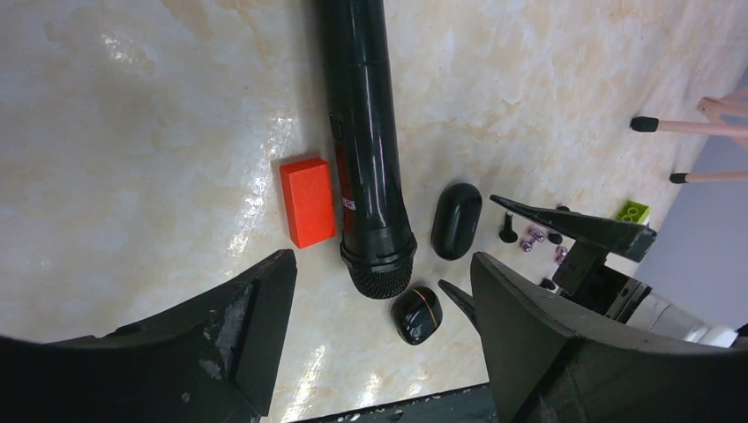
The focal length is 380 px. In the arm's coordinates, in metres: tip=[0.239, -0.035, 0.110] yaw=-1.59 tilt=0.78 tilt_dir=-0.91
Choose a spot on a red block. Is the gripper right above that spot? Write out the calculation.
Red block: pixel (304, 175)
Spot straight below the gripper: (282, 193)
Offset right in the picture ≈ 0.012 m
Offset up in the picture ≈ 0.010 m
Picture right, in the arm's axes = (cos(yaw), sin(yaw)) = (cos(-1.59), sin(-1.59)) = (-0.019, -1.000)
Picture up, in the arm's axes = (-sin(yaw), cos(yaw)) = (1.000, -0.019)
Move = offset right × picture right + offset up × picture up = 0.012 × (-0.019, -1.000) + 0.010 × (1.000, -0.019) = (0.010, -0.012) m
Target = tip + move = (0.239, -0.035) + (0.010, -0.012) = (0.249, -0.047) m
Length of the move = √(0.010² + (-0.012)²) = 0.016 m
Lined up (within 0.02 m)? 0.016 < 0.02, so yes
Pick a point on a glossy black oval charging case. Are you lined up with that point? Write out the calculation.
Glossy black oval charging case: pixel (460, 202)
Spot straight below the gripper: (282, 193)
Offset right in the picture ≈ 0.140 m
Offset up in the picture ≈ -0.035 m
Picture right, in the arm's axes = (cos(yaw), sin(yaw)) = (cos(-1.59), sin(-1.59)) = (-0.019, -1.000)
Picture up, in the arm's axes = (-sin(yaw), cos(yaw)) = (1.000, -0.019)
Move = offset right × picture right + offset up × picture up = 0.140 × (-0.019, -1.000) + (-0.035) × (1.000, -0.019) = (-0.038, -0.139) m
Target = tip + move = (0.239, -0.035) + (-0.038, -0.139) = (0.201, -0.174) m
Length of the move = √((-0.038)² + (-0.139)²) = 0.144 m
Lined up (within 0.02 m)? 0.144 ≥ 0.02, so no
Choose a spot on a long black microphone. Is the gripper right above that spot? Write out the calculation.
Long black microphone: pixel (377, 246)
Spot straight below the gripper: (282, 193)
Offset right in the picture ≈ 0.044 m
Offset up in the picture ≈ -0.034 m
Picture right, in the arm's axes = (cos(yaw), sin(yaw)) = (cos(-1.59), sin(-1.59)) = (-0.019, -1.000)
Picture up, in the arm's axes = (-sin(yaw), cos(yaw)) = (1.000, -0.019)
Move = offset right × picture right + offset up × picture up = 0.044 × (-0.019, -1.000) + (-0.034) × (1.000, -0.019) = (-0.035, -0.043) m
Target = tip + move = (0.239, -0.035) + (-0.035, -0.043) = (0.204, -0.078) m
Length of the move = √((-0.035)² + (-0.043)²) = 0.055 m
Lined up (within 0.02 m)? 0.055 ≥ 0.02, so no
